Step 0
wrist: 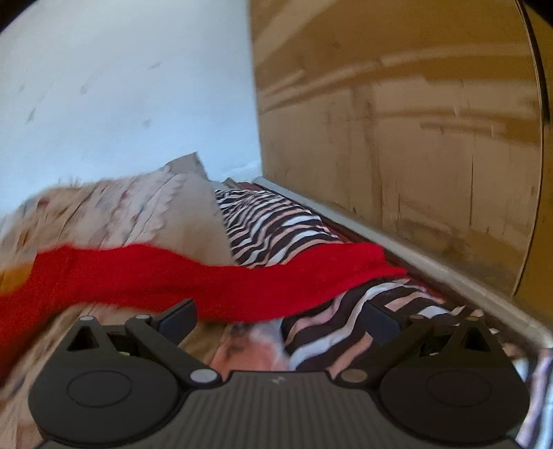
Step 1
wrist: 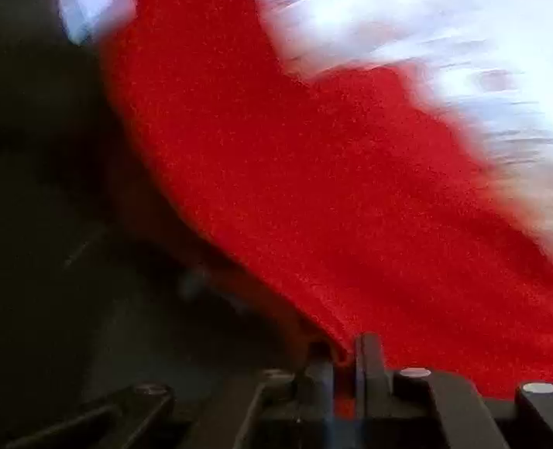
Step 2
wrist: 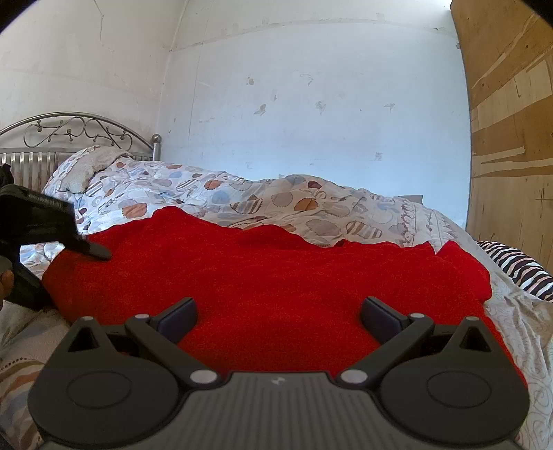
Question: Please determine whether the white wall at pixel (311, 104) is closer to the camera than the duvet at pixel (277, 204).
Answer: Nope.

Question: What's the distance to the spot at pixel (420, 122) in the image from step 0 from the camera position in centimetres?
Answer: 38.6 cm.

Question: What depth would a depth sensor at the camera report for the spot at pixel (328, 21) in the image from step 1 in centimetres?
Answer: 86.4 cm.

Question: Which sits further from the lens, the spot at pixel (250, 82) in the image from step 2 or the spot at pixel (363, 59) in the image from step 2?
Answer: The spot at pixel (250, 82) in the image from step 2.

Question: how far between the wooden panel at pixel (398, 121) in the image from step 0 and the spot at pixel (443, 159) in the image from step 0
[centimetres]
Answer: 13.5 cm.

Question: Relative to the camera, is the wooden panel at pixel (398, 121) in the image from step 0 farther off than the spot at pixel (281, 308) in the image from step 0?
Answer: Yep.

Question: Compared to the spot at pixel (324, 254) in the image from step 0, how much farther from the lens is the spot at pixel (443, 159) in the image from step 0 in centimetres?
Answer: 5.3 cm.

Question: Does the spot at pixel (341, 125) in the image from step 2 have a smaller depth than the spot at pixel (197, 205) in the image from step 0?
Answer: Nope.

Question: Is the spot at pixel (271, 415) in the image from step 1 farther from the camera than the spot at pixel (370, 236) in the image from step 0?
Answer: Nope.

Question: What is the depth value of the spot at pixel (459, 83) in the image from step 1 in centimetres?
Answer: 100.3 cm.

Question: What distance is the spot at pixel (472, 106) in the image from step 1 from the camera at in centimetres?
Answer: 96.1 cm.

